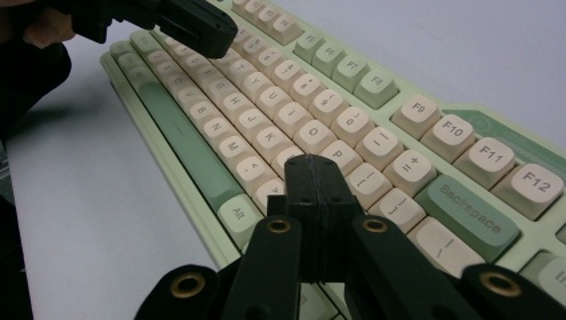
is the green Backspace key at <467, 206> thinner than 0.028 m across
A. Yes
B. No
A.
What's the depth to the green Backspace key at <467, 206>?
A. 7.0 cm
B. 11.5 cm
B.
